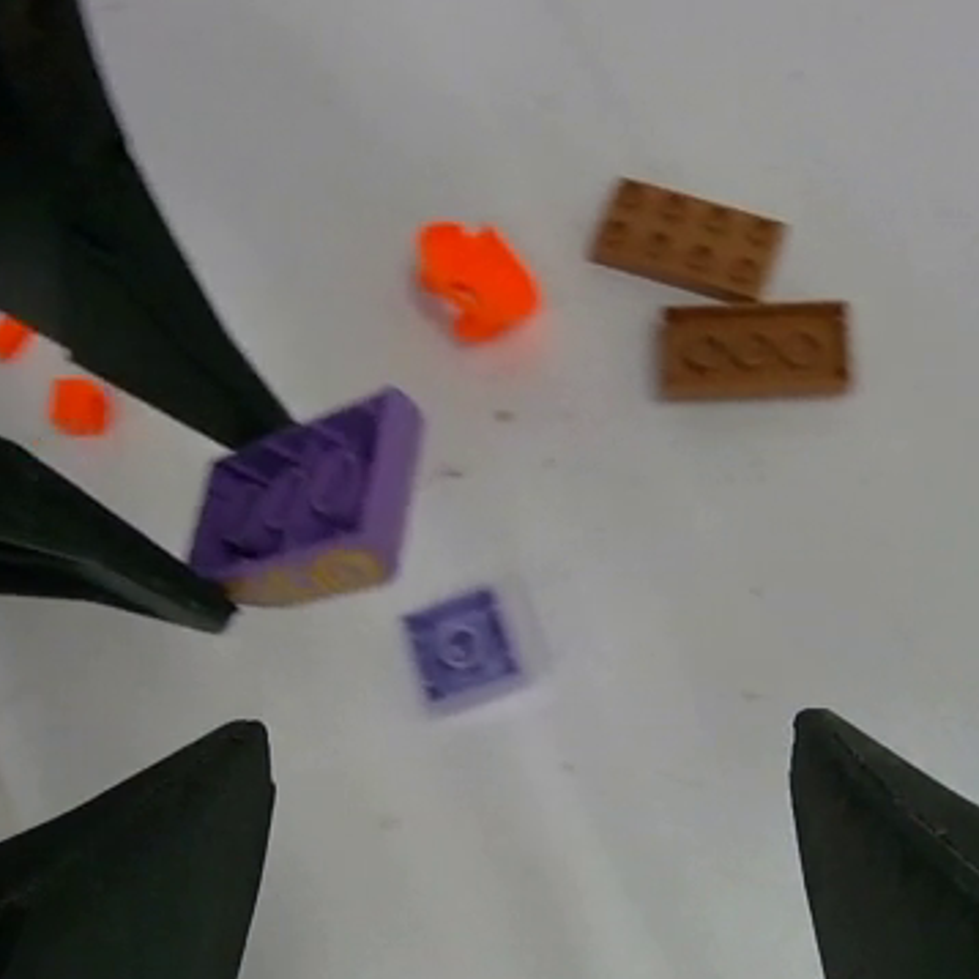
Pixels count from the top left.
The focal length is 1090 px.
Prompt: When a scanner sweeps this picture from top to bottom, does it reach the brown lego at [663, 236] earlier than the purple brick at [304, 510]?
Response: yes

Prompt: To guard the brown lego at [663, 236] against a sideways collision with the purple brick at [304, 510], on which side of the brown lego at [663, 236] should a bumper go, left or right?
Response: left

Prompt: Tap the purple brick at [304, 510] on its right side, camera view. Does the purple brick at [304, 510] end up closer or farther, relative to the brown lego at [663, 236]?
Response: farther

